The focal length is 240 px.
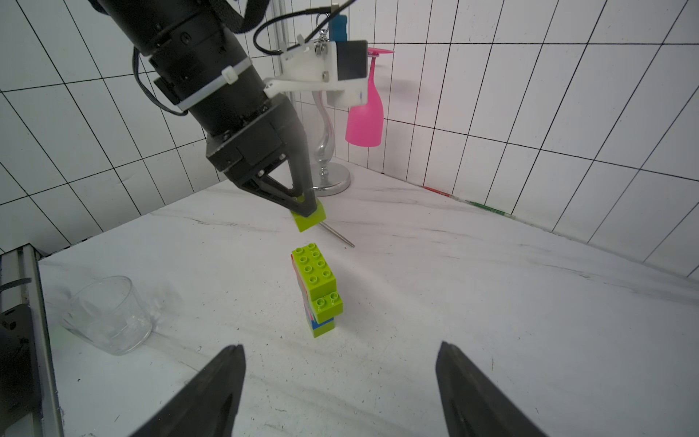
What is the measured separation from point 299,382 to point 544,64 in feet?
1.944

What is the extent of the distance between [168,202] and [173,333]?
17.55 inches

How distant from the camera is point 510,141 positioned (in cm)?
49.1

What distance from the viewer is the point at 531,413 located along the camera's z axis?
0.265m

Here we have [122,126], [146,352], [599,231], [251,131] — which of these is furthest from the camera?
[122,126]

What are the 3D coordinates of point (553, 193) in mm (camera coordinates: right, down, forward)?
(423, -47, 482)

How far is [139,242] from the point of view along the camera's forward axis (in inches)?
19.80

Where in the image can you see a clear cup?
(106, 314)

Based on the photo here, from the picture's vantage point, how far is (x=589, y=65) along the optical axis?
1.244 feet

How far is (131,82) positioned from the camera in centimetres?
53.3

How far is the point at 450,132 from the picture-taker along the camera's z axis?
56.0cm

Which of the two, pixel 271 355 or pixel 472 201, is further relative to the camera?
pixel 472 201

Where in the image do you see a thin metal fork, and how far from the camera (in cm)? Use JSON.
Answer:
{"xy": [339, 236], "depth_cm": 49.5}

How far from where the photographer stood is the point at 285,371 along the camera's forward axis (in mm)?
305

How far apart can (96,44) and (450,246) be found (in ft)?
2.557

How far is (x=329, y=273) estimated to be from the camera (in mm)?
270

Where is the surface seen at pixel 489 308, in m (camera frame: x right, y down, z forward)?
(0.222, 0.125, 0.363)

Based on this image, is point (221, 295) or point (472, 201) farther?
point (472, 201)

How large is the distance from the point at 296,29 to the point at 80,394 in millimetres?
866
